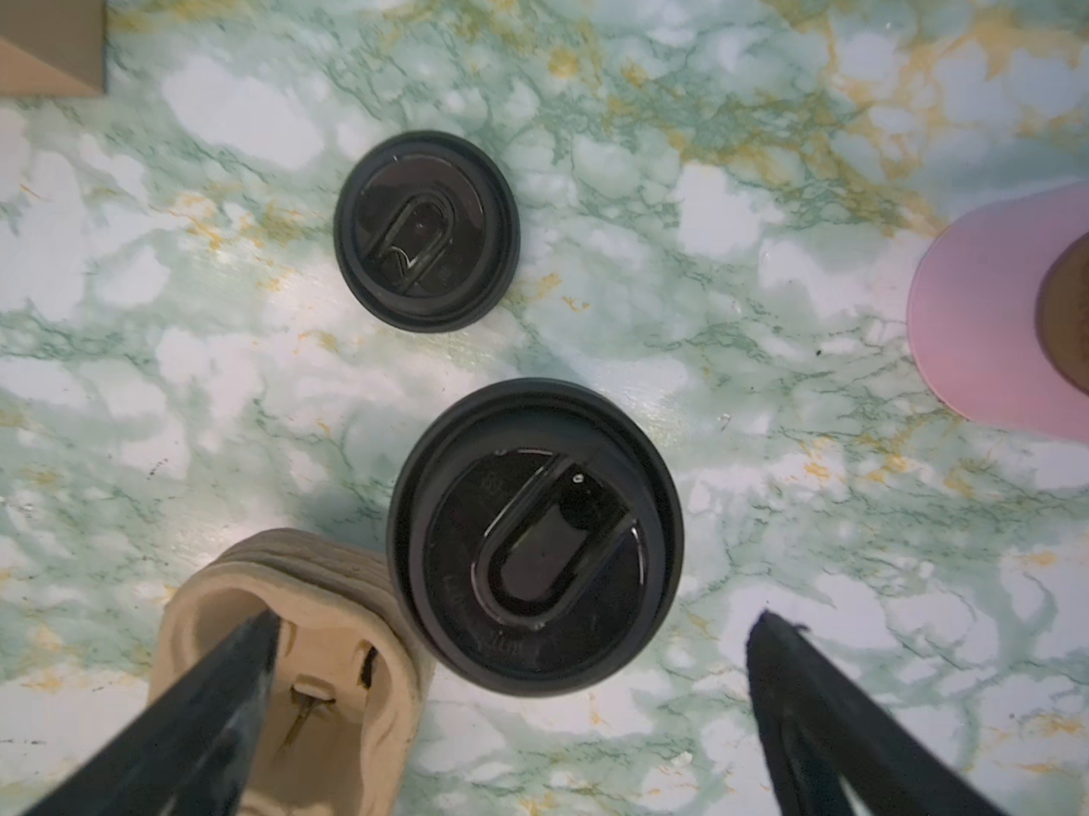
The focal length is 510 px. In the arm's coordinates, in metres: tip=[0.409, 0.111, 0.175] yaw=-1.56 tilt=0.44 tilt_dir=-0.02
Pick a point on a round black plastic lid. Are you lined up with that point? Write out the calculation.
Round black plastic lid: at (535, 533)
Where the gripper would land: (496, 556)
Gap right in the picture ≈ 0.011 m
Gap up in the picture ≈ 0.006 m
Picture right, in the arm's axes = (cos(yaw), sin(yaw)) = (cos(-1.56), sin(-1.56)) = (0.011, -1.000)
Picture up, in the arm's axes = (-sin(yaw), cos(yaw)) = (1.000, 0.011)
Move = gap right × picture right + gap up × picture up = 0.011 × (0.011, -1.000) + 0.006 × (1.000, 0.011) = (0.006, -0.011) m
Goal = tip + move = (0.409, 0.111) + (0.006, -0.011) = (0.415, 0.100) m
Distance to move = √(0.006² + (-0.011)²) = 0.013 m
Lined up (within 0.02 m)? 0.013 < 0.02, so yes
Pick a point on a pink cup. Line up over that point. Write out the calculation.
Pink cup: at (968, 306)
Where the gripper would land: (496, 556)
Gap right in the picture ≈ 0.207 m
Gap up in the picture ≈ 0.071 m
Picture right, in the arm's axes = (cos(yaw), sin(yaw)) = (cos(-1.56), sin(-1.56)) = (0.011, -1.000)
Picture up, in the arm's axes = (-sin(yaw), cos(yaw)) = (1.000, 0.011)
Move = gap right × picture right + gap up × picture up = 0.207 × (0.011, -1.000) + 0.071 × (1.000, 0.011) = (0.073, -0.206) m
Goal = tip + move = (0.409, 0.111) + (0.073, -0.206) = (0.482, -0.095) m
Distance to move = √(0.073² + (-0.206)²) = 0.219 m
Lined up to begin with (within 0.02 m)? 0.219 ≥ 0.02, so no
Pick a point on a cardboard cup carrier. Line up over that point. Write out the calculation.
Cardboard cup carrier: at (322, 581)
Where the gripper would land: (496, 556)
Gap right in the picture ≈ -0.065 m
Gap up in the picture ≈ -0.033 m
Picture right, in the arm's axes = (cos(yaw), sin(yaw)) = (cos(-1.56), sin(-1.56)) = (0.011, -1.000)
Picture up, in the arm's axes = (-sin(yaw), cos(yaw)) = (1.000, 0.011)
Move = gap right × picture right + gap up × picture up = -0.065 × (0.011, -1.000) + (-0.033) × (1.000, 0.011) = (-0.034, 0.065) m
Goal = tip + move = (0.409, 0.111) + (-0.034, 0.065) = (0.375, 0.176) m
Distance to move = √((-0.034)² + 0.065²) = 0.073 m
Lined up to begin with (within 0.02 m)? 0.073 ≥ 0.02, so no
